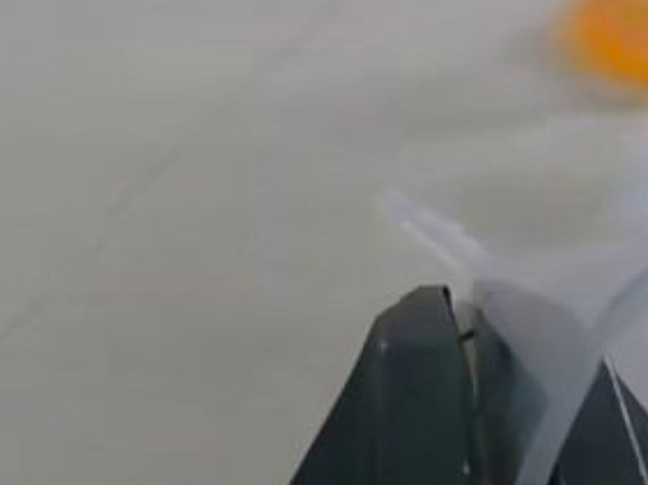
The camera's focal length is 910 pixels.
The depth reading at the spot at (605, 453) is 0.066 m.
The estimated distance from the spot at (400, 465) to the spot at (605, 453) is 0.016 m.
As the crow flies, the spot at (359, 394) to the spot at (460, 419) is 0.009 m.
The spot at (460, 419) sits 0.067 m from the camera.
